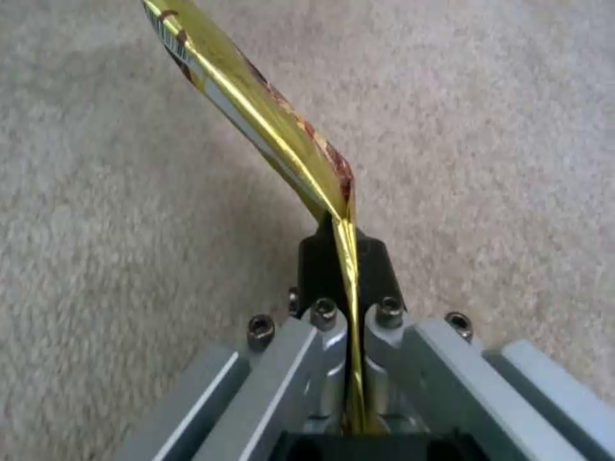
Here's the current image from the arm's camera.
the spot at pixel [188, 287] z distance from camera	127 mm
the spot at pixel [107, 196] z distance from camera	135 mm
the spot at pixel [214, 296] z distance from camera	128 mm
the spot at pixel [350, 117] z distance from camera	198 mm
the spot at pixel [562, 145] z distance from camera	262 mm
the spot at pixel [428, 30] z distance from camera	277 mm
